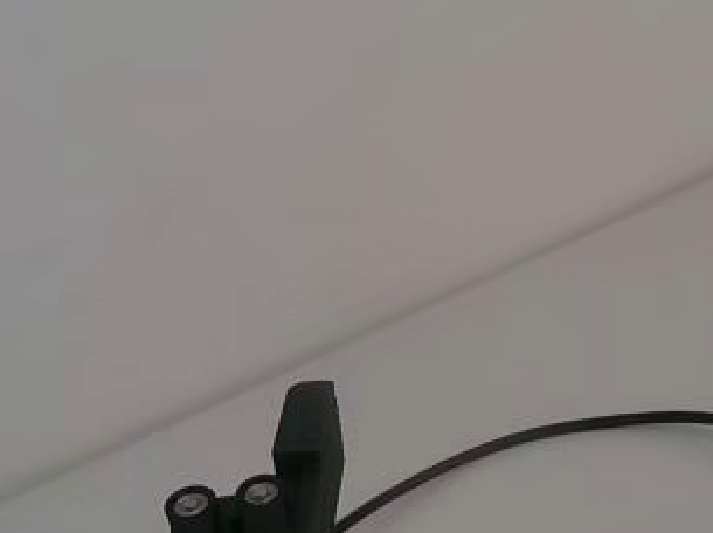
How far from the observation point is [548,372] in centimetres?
42.2

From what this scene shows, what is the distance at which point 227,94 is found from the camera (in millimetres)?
411

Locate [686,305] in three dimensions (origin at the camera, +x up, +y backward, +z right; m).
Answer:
(-0.019, -0.438, 0.163)

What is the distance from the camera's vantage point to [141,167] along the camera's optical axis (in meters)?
0.40

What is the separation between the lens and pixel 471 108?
0.47 metres

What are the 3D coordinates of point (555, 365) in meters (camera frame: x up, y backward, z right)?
(-0.047, -0.425, 0.094)

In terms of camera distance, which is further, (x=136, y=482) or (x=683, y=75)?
(x=683, y=75)

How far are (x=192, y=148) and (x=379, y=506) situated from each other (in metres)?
0.17

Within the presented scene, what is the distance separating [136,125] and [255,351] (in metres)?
0.12

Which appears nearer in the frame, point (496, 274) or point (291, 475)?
point (291, 475)

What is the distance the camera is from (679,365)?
0.40 m

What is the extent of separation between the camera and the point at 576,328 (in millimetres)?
447

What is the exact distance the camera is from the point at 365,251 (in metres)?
0.47

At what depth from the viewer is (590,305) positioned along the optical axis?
460 millimetres

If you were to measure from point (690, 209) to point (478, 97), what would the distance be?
6.05 inches

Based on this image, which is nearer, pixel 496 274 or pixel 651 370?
pixel 651 370

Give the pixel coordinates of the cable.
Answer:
(555, 431)

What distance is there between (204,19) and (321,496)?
0.933ft
